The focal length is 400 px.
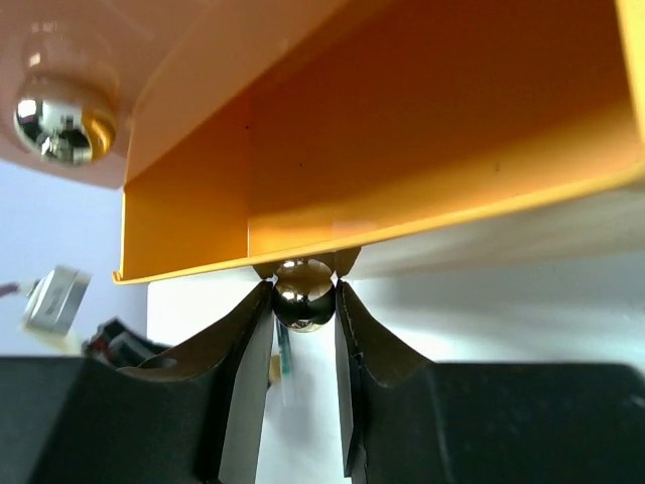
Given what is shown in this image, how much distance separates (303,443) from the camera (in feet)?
1.182

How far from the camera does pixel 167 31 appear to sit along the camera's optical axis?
8.5 cm

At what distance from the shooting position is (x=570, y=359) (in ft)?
0.633

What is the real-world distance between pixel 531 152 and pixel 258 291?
0.337 feet

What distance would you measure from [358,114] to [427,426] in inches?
6.57

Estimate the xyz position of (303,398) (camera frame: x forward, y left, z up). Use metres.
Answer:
(0.363, 0.018, -0.139)

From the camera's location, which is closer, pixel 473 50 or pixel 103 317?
pixel 473 50

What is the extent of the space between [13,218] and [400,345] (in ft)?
2.688

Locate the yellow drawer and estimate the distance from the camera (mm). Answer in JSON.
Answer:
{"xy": [403, 131], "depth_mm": 166}

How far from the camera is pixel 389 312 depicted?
0.286m

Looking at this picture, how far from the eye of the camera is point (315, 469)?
34.6cm

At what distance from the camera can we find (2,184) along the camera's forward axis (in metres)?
0.674

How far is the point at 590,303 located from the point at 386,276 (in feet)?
0.425

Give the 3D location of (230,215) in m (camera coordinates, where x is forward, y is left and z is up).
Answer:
(0.239, 0.056, 0.020)

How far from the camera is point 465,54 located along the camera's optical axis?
0.479 ft

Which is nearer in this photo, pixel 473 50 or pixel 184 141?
pixel 473 50

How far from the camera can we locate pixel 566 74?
0.123 metres

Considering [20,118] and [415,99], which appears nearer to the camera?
[20,118]
